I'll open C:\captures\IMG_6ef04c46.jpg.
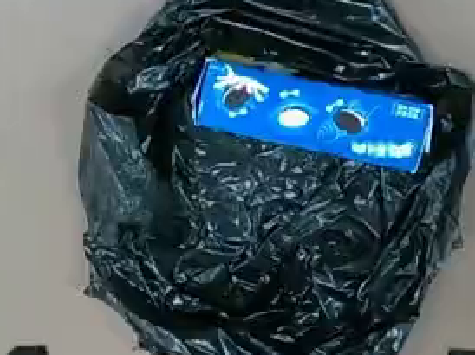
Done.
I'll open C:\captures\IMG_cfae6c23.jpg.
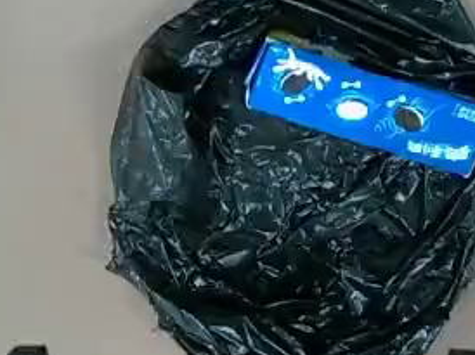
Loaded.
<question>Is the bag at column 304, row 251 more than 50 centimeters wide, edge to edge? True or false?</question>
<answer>False.</answer>
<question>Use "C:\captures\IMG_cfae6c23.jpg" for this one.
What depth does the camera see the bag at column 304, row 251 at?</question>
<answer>57.7 centimeters.</answer>
